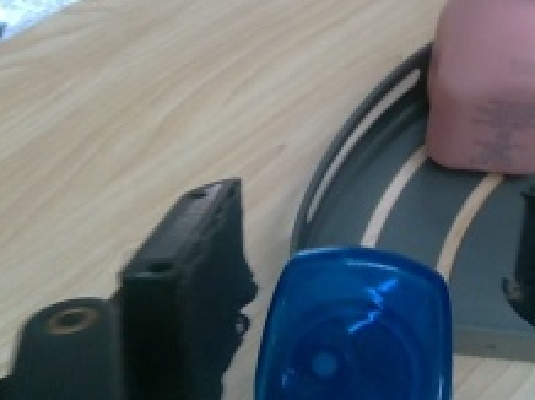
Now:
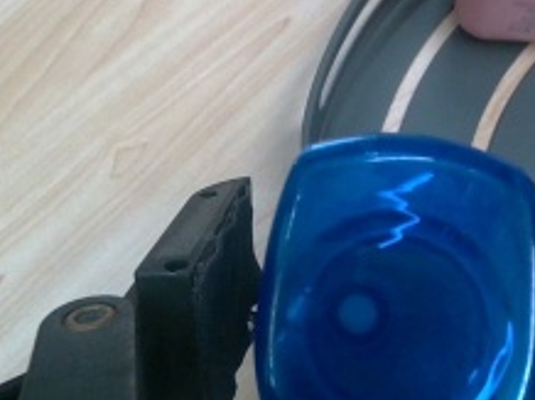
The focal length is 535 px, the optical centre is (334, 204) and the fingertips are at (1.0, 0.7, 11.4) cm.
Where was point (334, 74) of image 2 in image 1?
[321, 195]
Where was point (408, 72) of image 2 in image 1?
[386, 193]
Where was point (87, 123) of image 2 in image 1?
[100, 227]
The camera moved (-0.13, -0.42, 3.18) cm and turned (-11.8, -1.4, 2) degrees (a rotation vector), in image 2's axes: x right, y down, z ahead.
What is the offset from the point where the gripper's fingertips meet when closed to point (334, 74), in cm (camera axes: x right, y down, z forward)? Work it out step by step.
Match in image 1: (321, 195)
Lens distortion: small
With the camera's turn undone = (321, 195) rotated by (11.8, 1.4, -2) degrees = (332, 83)
Shift in y = 83 - 74 = 9 px, too small to triangulate
Estimated depth ~ 23.7 cm
Right of the camera = (x - centre x) * depth / focal length = (334 - 334) * 23.7 / 535 = 0.0 cm
Down from the camera = (y - centre y) * depth / focal length = (74 - 204) * 23.7 / 535 = -5.8 cm
Offset = (right, down, depth) - fingertips = (0.0, -5.8, 23.7) - (1.0, 0.7, 11.4) = (-1.0, -6.5, 12.3) cm
Would closing now pinch that exact spot? no
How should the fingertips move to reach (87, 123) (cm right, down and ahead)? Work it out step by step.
Match in image 1: (100, 227)
Lens distortion: small
With the camera's turn undone = (100, 227) rotated by (11.8, 1.4, -2) degrees = (112, 124)
Shift in x = 112 - 87 = 25 px
Pixels from centre = 112 - 334 = -222 px
Depth = (focal length * move right - pixels from centre * move ahead) / shift = (535 * (-0.13) - (-222) * 3.18) / 25 = (-69.55 - (-705.96)) / 25 = 636.41 / 25 = 25.5 cm
Right of the camera = (x - centre x) * depth / focal length = (87 - 334) * 25.5 / 535 = -11.8 cm
Down from the camera = (y - centre y) * depth / focal length = (123 - 204) * 25.5 / 535 = -3.9 cm
Offset = (right, down, depth) - fingertips = (-11.8, -3.9, 25.5) - (1.0, 0.7, 11.4) = (-12.8, -4.6, 14.1) cm
Would closing now pinch that exact spot? no
